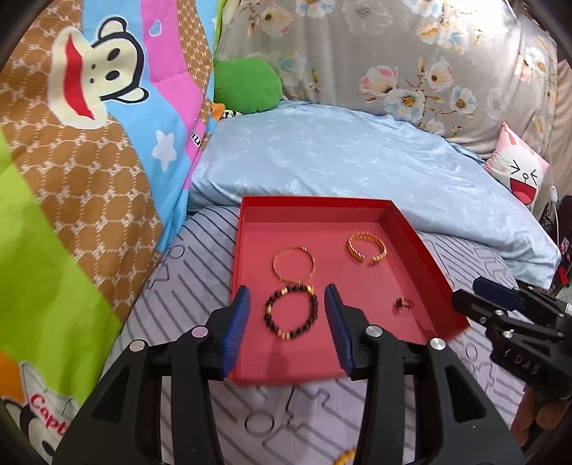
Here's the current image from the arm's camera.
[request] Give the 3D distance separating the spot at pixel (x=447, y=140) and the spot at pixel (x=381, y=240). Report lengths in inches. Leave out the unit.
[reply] 41.3
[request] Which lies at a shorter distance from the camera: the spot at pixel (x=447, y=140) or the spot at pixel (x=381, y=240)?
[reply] spot at pixel (x=381, y=240)
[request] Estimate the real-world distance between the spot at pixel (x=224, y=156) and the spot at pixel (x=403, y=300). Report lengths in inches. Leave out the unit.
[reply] 16.1
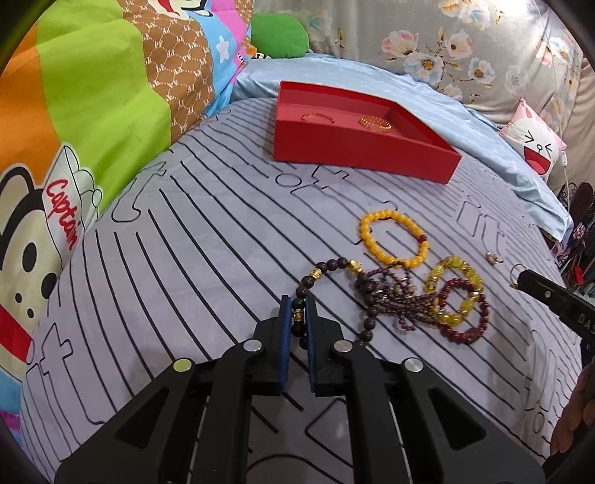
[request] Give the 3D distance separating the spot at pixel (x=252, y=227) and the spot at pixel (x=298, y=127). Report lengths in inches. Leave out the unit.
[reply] 4.5
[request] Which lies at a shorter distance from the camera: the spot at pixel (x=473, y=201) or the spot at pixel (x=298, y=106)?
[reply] spot at pixel (x=473, y=201)
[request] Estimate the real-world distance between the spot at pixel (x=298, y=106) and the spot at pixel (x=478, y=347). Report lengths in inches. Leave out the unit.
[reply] 17.6
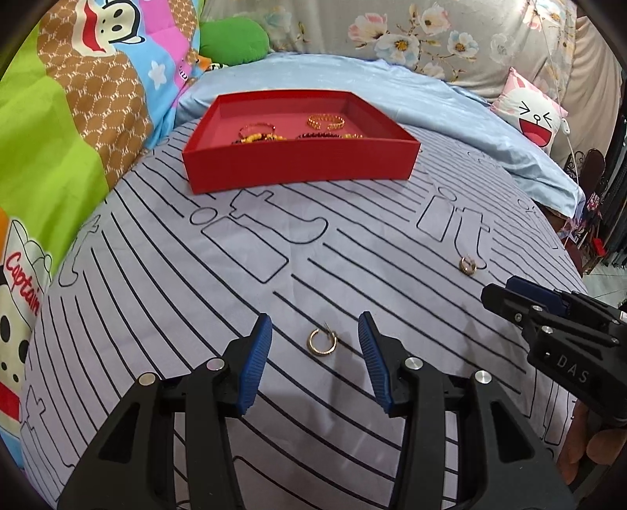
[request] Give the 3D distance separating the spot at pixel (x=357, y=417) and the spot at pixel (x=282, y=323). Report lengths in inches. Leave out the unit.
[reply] 2.9
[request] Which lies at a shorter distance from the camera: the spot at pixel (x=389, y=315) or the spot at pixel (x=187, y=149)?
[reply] spot at pixel (x=389, y=315)
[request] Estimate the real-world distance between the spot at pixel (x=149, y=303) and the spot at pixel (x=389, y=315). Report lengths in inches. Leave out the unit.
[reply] 6.6
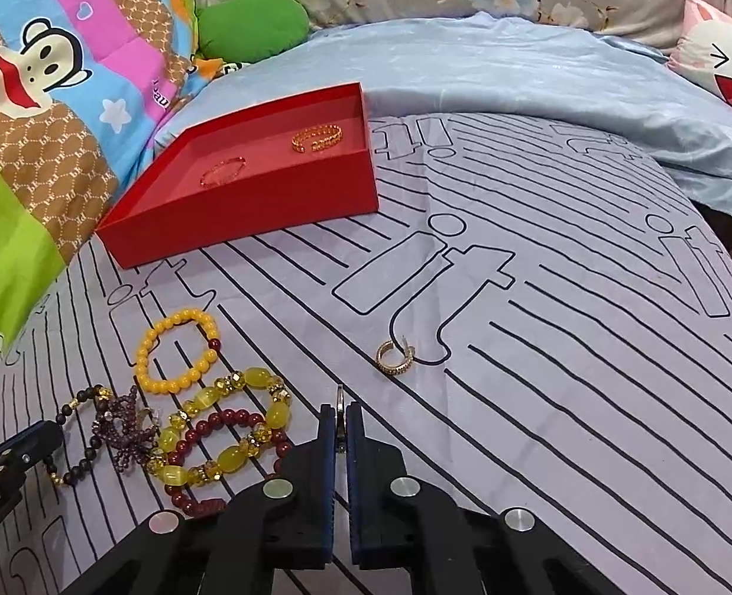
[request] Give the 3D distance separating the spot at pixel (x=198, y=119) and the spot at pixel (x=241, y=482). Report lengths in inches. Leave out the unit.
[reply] 21.0
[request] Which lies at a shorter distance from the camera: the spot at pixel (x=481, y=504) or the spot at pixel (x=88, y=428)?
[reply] spot at pixel (x=481, y=504)
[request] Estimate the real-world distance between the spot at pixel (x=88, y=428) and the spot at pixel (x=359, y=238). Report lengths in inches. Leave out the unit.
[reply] 8.8
